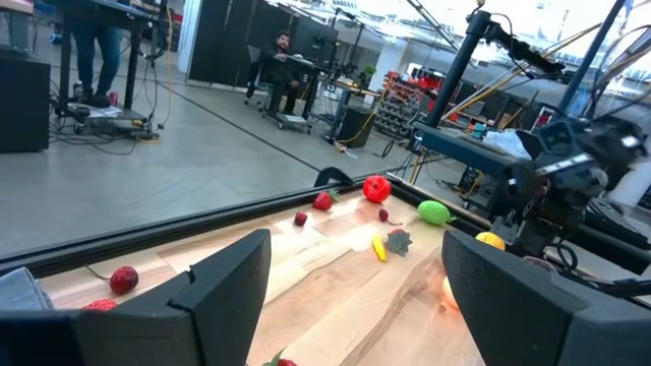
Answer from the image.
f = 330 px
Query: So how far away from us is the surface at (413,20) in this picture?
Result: 416.1 cm
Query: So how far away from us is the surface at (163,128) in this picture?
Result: 283.5 cm
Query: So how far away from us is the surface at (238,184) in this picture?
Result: 227.7 cm
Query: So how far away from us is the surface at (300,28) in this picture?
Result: 410.4 cm
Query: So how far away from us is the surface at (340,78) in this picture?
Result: 420.5 cm
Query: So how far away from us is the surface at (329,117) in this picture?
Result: 428.0 cm
